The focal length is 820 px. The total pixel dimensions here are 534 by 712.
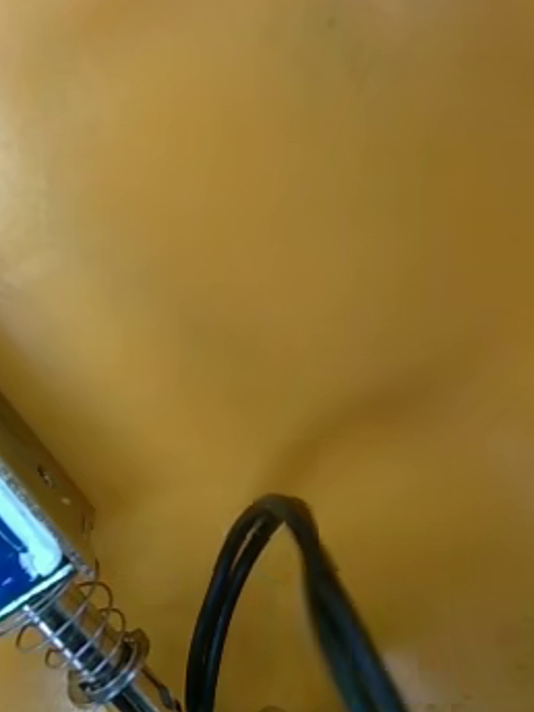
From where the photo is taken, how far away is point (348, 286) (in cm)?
8.2

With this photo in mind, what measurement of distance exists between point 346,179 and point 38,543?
0.044 metres

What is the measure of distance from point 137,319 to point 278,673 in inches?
1.76

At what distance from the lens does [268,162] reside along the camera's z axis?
0.254ft

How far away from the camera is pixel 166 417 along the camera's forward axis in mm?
83

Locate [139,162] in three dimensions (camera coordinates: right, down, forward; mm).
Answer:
(-12, -18, 76)

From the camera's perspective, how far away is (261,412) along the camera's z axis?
0.275 ft

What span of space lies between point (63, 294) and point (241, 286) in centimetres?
1.7

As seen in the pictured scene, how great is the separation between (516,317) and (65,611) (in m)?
0.054

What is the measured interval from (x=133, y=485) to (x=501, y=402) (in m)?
0.040

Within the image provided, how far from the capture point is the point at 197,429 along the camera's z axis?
84mm

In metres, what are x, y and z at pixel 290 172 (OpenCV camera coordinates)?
(0.002, -0.017, 0.078)

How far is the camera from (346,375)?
0.084m

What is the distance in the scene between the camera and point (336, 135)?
78 millimetres

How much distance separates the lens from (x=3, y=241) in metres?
0.077

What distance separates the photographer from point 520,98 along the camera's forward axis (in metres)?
0.079

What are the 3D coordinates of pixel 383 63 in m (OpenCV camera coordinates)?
(0.011, -0.027, 0.076)

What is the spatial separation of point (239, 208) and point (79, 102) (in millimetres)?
17

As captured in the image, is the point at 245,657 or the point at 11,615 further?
the point at 245,657

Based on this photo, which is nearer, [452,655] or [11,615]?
[11,615]
